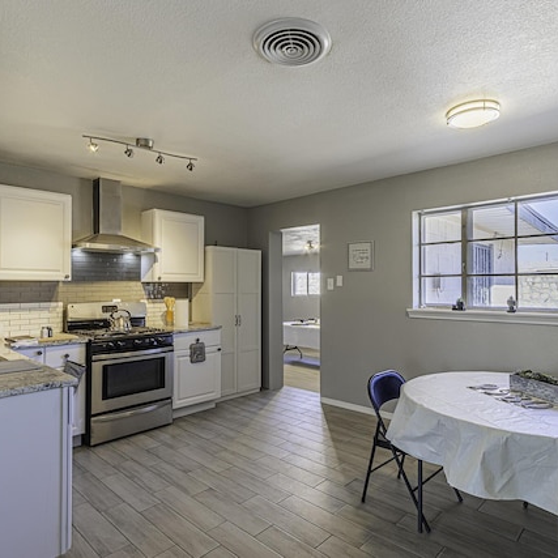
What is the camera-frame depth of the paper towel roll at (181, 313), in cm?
460.9
